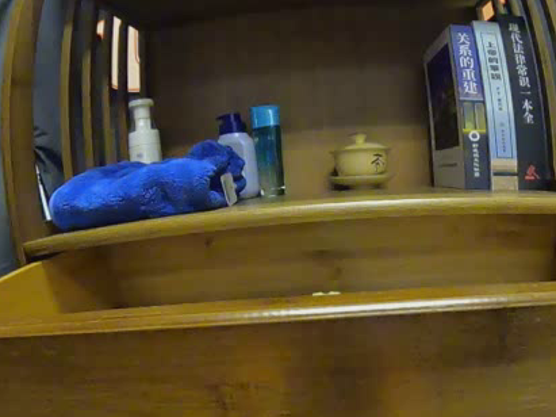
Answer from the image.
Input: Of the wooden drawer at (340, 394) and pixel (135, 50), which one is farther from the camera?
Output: pixel (135, 50)
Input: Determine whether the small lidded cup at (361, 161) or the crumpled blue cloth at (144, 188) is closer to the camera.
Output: the crumpled blue cloth
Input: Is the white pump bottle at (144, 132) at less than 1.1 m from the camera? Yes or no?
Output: yes
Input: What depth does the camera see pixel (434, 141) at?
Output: 63.3 cm
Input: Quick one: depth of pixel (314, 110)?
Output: 70.4 cm
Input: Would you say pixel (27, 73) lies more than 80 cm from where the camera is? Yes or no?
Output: no
